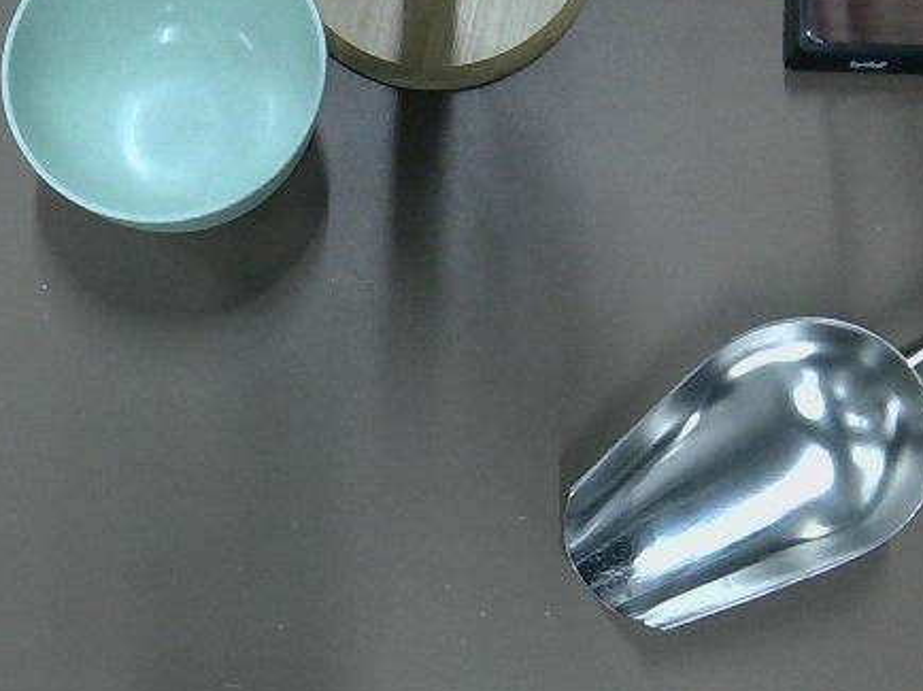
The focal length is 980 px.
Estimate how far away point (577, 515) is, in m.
0.41
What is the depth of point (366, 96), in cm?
45.3
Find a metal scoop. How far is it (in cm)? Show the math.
Position in the image: (751, 473)
Edges: (766, 323), (859, 556)
Apparent size = √((859 − 766)² + (556 − 323)²) = 251 px
Real size ≈ 9.9 cm
Distance from the camera = focal length × real size ÷ apparent size = 980 × 9.9 ÷ 251 = 38.7 cm
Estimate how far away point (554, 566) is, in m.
0.42
